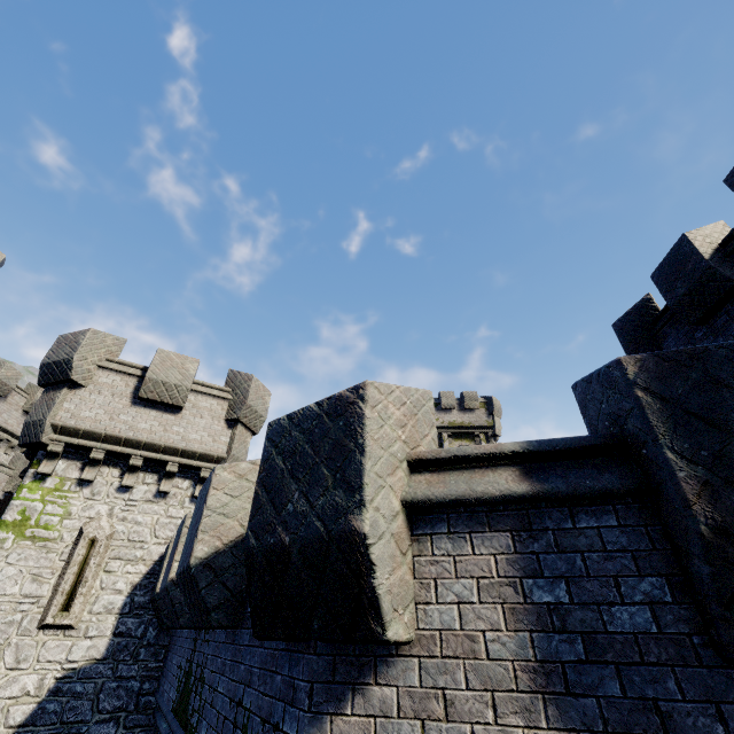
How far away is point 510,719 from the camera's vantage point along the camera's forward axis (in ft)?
7.09

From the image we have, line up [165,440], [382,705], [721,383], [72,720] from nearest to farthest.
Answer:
[382,705]
[721,383]
[72,720]
[165,440]

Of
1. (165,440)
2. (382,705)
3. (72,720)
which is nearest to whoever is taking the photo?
(382,705)

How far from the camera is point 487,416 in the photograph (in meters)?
34.1

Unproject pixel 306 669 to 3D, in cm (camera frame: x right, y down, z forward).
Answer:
(-42, 213, 259)

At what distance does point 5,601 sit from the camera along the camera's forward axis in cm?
852

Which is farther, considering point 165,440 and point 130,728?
point 165,440

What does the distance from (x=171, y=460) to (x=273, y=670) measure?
9799 millimetres

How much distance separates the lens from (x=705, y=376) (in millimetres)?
2555

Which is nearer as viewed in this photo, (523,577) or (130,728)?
(523,577)

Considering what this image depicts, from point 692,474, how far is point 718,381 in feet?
2.45

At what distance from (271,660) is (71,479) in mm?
10269

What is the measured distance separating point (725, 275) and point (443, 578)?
31.1ft

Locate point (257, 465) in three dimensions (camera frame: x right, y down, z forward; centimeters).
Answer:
(-162, 145, 543)

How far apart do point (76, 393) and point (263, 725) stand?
37.4ft

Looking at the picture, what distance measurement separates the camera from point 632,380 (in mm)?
2684

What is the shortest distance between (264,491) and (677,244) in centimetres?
1093

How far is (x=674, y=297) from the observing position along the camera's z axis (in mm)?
8977

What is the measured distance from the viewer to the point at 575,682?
2176mm

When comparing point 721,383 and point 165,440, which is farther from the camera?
point 165,440

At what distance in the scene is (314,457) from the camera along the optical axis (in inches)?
124

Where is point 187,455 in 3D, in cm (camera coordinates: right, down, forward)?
(-569, 282, 1164)

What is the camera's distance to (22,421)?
2553 centimetres
